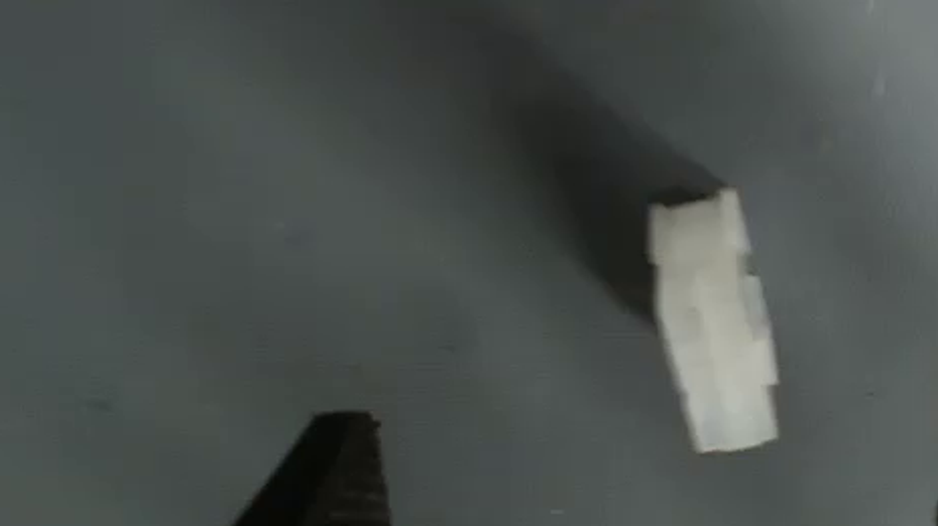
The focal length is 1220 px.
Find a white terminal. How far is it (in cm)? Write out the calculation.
Pixel: (713, 315)
Edges: (688, 205), (741, 447)
Apparent span = √((741 - 688)² + (447 - 205)²) = 248 px
Physical span ≈ 3.1 cm
Distance = focal length × physical span / apparent span = 1220 × 3.1 / 248 = 15.2 cm
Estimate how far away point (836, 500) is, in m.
0.190
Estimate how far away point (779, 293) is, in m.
0.175
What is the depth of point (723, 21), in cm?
15.8
